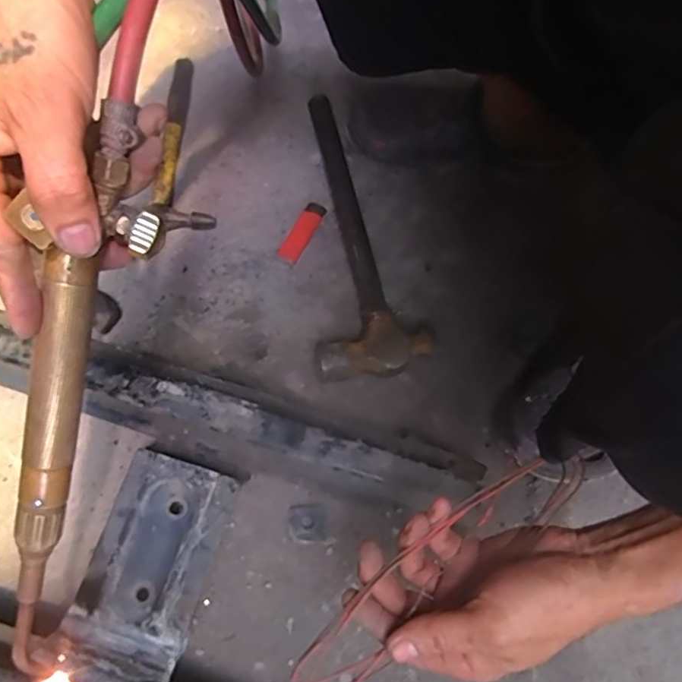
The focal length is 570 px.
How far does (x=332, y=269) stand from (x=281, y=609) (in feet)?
1.138

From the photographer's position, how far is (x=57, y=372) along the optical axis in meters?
0.290

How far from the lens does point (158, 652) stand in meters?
0.412

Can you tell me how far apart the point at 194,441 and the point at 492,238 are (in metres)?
0.383

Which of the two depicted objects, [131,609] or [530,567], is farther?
[131,609]

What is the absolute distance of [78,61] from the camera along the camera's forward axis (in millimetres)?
233

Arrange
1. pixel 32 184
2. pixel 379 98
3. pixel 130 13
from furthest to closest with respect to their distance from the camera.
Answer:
pixel 379 98, pixel 130 13, pixel 32 184

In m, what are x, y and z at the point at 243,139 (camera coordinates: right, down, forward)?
(-0.118, -0.243, 0.700)

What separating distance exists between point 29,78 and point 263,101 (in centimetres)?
54.3

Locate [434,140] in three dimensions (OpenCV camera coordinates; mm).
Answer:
(103, -220, 645)

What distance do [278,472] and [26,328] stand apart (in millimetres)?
268

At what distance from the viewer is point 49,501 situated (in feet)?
1.001

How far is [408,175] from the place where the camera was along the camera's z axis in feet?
2.217

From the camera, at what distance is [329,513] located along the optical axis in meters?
0.520

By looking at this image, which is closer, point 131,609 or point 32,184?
point 32,184

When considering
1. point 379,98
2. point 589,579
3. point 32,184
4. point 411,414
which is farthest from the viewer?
point 379,98

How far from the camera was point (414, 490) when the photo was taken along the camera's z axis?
18.20 inches

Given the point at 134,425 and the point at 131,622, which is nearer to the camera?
the point at 131,622

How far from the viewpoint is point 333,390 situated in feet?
1.845

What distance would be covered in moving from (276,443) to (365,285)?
199 millimetres

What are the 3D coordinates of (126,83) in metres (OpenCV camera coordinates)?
(-0.100, -0.119, 0.269)

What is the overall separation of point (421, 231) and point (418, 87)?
152 mm

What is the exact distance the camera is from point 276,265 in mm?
631
